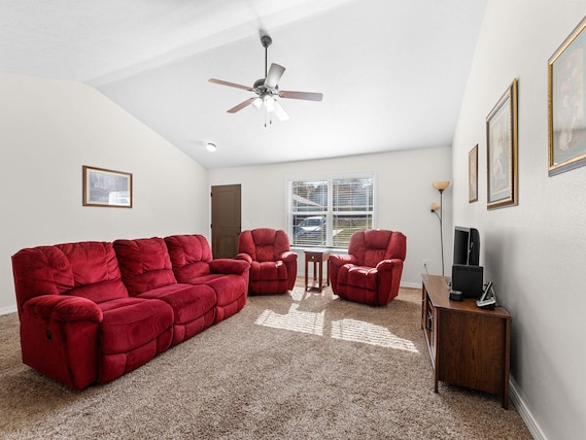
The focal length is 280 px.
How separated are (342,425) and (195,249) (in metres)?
2.65

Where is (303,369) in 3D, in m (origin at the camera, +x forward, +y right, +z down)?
(2.13, 0.08, 1.15)

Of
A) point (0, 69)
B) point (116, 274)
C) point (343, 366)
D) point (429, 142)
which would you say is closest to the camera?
point (343, 366)

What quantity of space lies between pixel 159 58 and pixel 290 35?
164 cm

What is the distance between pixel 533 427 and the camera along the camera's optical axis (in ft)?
4.90

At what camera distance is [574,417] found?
1.17m

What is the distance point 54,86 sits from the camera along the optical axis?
12.1 ft

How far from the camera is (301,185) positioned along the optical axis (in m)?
5.72

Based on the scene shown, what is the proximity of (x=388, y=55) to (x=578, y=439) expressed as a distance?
316cm

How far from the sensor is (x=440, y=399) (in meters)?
1.79

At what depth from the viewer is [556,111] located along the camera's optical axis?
131cm

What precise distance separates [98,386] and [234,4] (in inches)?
126

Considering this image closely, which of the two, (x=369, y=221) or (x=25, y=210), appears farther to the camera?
(x=369, y=221)

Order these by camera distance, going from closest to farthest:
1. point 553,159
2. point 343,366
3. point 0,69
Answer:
point 553,159
point 343,366
point 0,69

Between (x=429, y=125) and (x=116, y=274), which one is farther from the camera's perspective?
(x=429, y=125)

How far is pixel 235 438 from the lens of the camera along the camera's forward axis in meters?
1.46

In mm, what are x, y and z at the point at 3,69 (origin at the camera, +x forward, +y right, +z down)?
(3181, -3355, -1744)

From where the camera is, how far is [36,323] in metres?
1.96

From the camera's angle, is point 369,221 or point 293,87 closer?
point 293,87

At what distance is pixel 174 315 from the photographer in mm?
2430

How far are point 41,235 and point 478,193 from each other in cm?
524

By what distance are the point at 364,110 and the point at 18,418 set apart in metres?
4.34

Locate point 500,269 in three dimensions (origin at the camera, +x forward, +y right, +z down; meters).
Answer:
(2.09, 1.55, 0.37)
